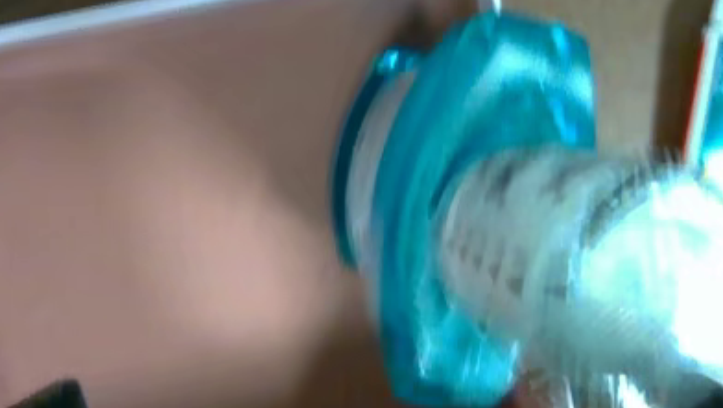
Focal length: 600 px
**So how far is pixel (203, 58) from pixel (185, 383) (cm)? No need to be exact. Format: JSON**
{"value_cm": 13}

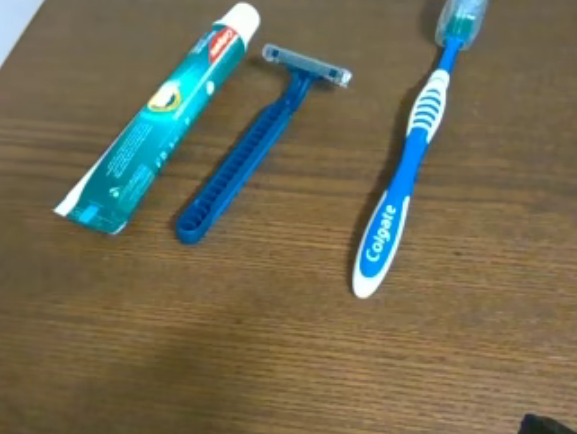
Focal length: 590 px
**So how far is pixel (380, 202) from pixel (229, 269) (cm)? No need to be exact. Format: JSON**
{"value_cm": 7}

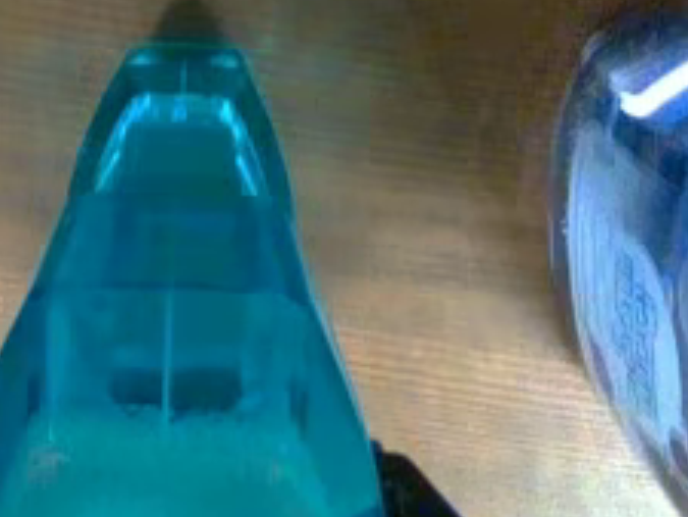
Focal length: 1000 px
**So how far is pixel (96, 10) from pixel (487, 426) (cm)? No need to be exact. Format: JSON**
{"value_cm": 12}

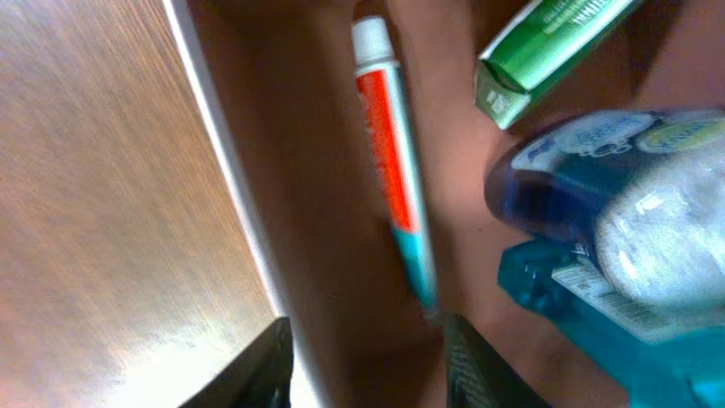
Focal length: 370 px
**So how far is pixel (401, 212) from pixel (64, 90) (cm)? No need to be exact. Format: JSON**
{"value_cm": 18}

